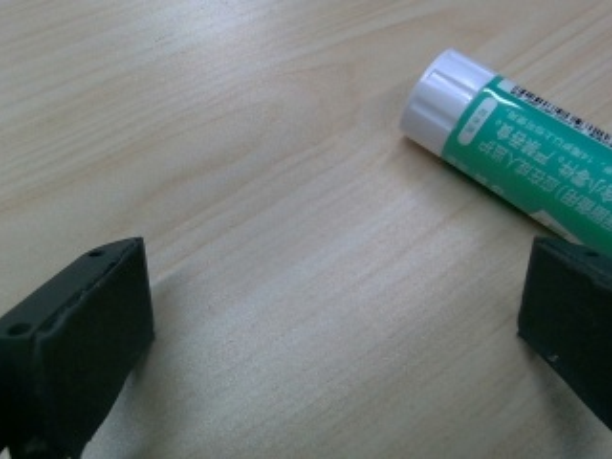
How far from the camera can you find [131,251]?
0.081 m

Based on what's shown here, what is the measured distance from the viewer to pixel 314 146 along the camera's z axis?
12.9 cm

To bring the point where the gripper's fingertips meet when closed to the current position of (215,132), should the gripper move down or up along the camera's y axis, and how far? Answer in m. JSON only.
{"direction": "up", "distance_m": 0.038}

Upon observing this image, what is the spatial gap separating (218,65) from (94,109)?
0.145ft

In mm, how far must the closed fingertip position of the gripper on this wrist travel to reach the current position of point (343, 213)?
14

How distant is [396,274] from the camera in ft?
0.365

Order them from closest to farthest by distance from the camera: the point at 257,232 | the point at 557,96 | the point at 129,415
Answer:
the point at 129,415 → the point at 257,232 → the point at 557,96

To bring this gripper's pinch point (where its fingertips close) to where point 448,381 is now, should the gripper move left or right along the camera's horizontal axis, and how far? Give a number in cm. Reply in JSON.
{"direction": "right", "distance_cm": 2.7}

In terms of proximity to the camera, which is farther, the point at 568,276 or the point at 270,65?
the point at 270,65

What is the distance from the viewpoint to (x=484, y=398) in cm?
9.8

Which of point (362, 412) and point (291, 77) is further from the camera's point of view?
point (291, 77)

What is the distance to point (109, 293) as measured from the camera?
72 millimetres

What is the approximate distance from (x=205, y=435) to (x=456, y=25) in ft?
0.522

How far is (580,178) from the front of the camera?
0.099 metres

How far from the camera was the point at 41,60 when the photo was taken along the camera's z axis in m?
0.144

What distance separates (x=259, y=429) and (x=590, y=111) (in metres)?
0.141

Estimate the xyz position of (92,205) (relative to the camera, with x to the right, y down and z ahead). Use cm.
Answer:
(-6.2, -0.7, 11.8)

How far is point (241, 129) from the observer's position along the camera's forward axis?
13.2 centimetres

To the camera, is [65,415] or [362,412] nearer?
[65,415]

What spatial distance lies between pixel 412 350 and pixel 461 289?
22mm

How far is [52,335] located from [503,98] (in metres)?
0.112

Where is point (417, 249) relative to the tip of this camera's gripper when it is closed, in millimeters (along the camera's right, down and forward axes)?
(24, -2, 1)

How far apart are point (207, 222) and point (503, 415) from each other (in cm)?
8.9

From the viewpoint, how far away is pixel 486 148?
0.361ft

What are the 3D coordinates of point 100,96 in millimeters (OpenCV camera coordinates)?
(-69, -45, 137)

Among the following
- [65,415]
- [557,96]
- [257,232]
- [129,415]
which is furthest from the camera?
[557,96]

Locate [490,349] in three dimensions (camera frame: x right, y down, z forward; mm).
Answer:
(45, 29, 103)
